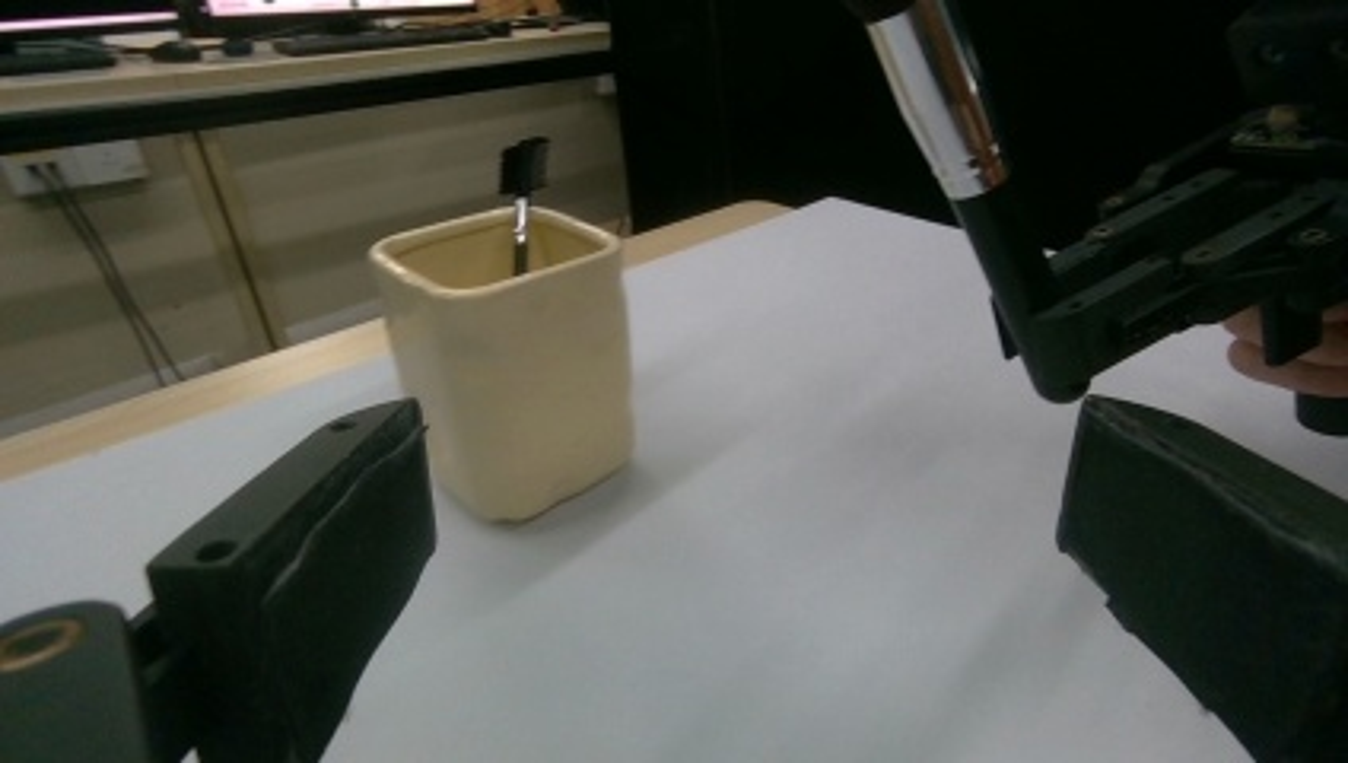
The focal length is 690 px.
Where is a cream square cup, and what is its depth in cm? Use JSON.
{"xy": [513, 351], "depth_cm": 24.5}
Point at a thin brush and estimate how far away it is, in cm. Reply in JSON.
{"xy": [526, 154], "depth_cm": 30.4}
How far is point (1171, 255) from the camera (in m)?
0.220
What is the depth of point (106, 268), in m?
1.153
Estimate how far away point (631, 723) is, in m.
0.214
